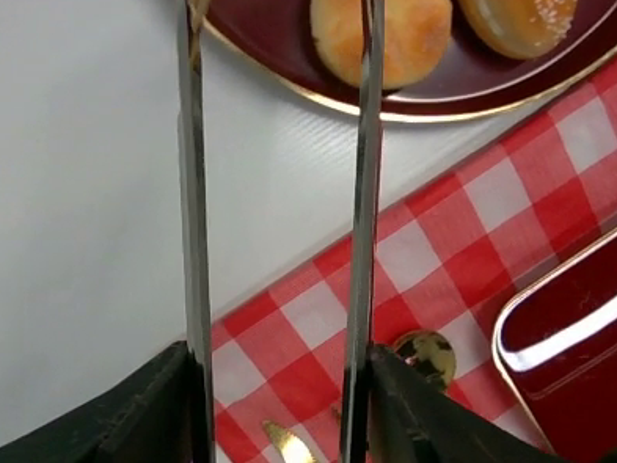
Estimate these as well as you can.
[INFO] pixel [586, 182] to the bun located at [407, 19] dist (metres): 0.136
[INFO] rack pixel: Not in frame.
